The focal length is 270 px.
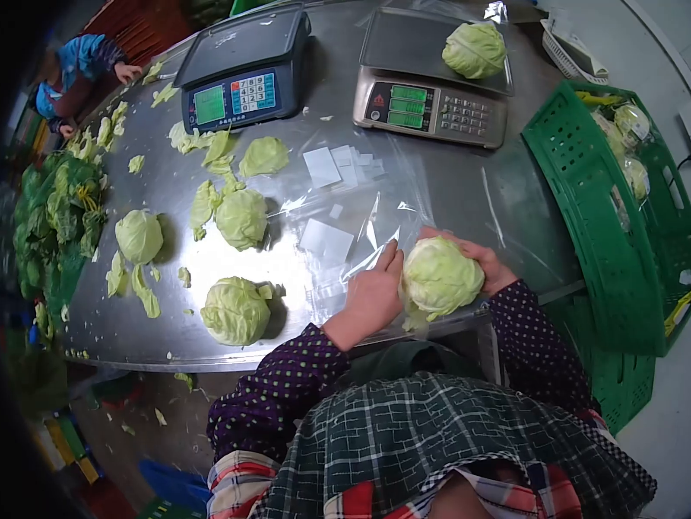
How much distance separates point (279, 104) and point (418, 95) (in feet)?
1.026

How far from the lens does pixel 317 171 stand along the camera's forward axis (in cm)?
52.2

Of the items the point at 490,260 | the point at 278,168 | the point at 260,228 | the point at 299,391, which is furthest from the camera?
the point at 278,168

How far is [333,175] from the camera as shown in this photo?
20.62 inches

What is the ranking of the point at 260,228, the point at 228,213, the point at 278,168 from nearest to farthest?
the point at 228,213, the point at 260,228, the point at 278,168

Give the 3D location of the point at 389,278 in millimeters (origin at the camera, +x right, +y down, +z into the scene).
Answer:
(57, 24, 344)

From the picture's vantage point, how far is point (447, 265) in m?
0.315

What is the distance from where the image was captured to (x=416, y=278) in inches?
13.24

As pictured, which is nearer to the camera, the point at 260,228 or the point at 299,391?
the point at 299,391

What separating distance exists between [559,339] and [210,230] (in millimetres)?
705

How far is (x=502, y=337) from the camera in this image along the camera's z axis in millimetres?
356

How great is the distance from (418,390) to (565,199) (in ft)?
1.776

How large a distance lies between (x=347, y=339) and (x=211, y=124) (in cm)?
59.9

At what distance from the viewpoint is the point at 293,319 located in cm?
54.1

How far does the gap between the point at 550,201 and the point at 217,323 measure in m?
0.769

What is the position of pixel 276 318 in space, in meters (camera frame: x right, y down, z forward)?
(-0.144, 0.121, 0.528)

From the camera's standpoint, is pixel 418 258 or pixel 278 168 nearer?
pixel 418 258

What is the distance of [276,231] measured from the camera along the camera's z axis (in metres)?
0.515

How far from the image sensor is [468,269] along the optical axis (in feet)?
1.055

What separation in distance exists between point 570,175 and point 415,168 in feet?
1.177

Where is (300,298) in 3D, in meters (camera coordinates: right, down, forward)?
(-0.093, 0.081, 0.543)

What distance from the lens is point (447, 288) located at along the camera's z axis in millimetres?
325

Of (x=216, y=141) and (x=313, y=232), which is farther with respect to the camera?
(x=216, y=141)
